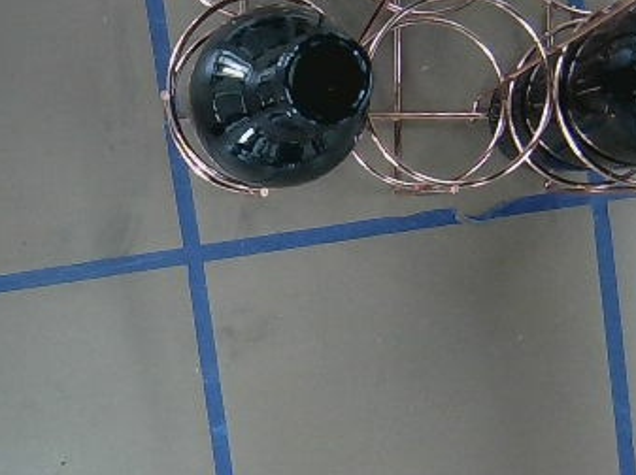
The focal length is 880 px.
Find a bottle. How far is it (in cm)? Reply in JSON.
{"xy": [278, 81], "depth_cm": 25.9}
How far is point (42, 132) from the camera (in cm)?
50.1
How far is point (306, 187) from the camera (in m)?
0.507
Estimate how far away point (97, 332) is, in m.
0.511
